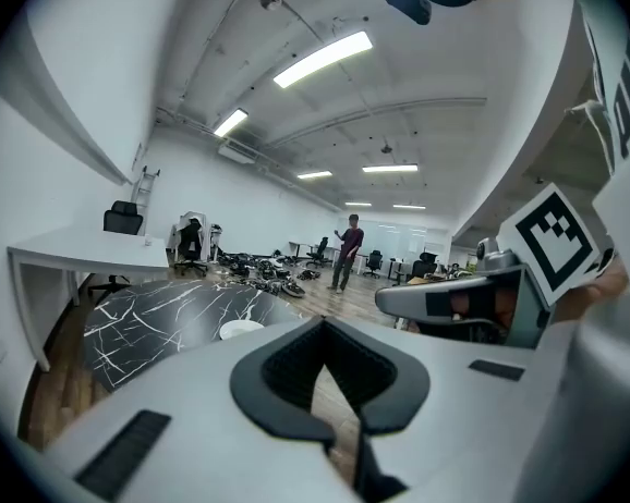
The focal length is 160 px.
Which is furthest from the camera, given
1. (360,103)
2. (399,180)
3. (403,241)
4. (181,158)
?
(403,241)

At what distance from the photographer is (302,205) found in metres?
6.549

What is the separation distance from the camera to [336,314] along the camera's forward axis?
242.2 cm

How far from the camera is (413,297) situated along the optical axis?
13.0 centimetres

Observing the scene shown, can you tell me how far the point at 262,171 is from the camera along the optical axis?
182.39 inches

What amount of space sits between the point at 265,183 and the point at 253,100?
2.929 meters

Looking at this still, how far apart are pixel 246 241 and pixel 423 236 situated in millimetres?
6550

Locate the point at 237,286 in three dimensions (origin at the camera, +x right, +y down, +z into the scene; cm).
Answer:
(-44.4, 20.7, 89.0)

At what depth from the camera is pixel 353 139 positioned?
3456 mm

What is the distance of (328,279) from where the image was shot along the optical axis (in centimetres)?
449.0

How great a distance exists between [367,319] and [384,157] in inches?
162.85

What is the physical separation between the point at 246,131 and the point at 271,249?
3.837m

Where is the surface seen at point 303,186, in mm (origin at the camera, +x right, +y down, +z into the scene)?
(-457, -2504, 6019)

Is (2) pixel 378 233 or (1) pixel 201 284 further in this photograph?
(2) pixel 378 233

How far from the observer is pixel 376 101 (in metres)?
1.909

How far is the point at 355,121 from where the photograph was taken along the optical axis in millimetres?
2545

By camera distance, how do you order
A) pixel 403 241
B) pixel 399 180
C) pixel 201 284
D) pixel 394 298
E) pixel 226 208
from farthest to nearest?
pixel 403 241, pixel 399 180, pixel 226 208, pixel 201 284, pixel 394 298

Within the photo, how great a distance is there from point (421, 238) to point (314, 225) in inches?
179.64

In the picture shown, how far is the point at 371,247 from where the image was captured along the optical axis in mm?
6573

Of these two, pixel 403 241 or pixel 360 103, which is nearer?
pixel 360 103

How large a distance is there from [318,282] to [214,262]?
2.552 m

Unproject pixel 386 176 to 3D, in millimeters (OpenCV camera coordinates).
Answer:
(2494, -2595, 5069)
